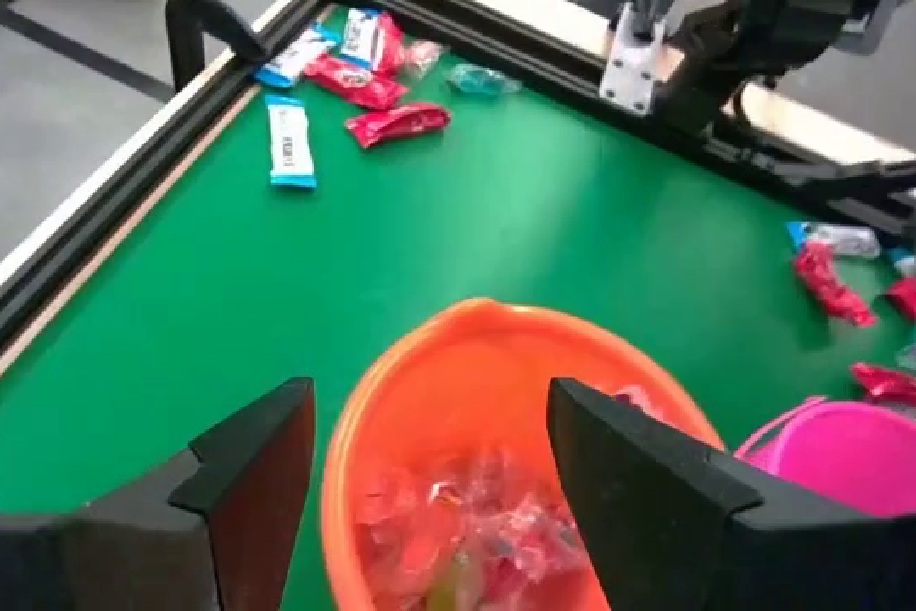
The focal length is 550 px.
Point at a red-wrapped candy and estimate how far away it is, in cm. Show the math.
Location: (843, 304)
Opposite edges: (804, 246), (856, 325)
Span in the image = sqrt((856 - 804)^2 + (325 - 246)^2) = 95 px
True span ≈ 7.7 cm
Depth = focal length * true span / span in the image = 550 * 7.7 / 95 = 44.6 cm
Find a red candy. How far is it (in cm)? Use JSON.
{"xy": [421, 117], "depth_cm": 47.1}
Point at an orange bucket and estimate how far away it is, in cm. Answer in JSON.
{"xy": [450, 392], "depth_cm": 25.8}
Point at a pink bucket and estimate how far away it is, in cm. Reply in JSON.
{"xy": [847, 448], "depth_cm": 29.1}
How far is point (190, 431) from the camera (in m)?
0.321
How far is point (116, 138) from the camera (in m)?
1.512
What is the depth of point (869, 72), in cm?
232.1
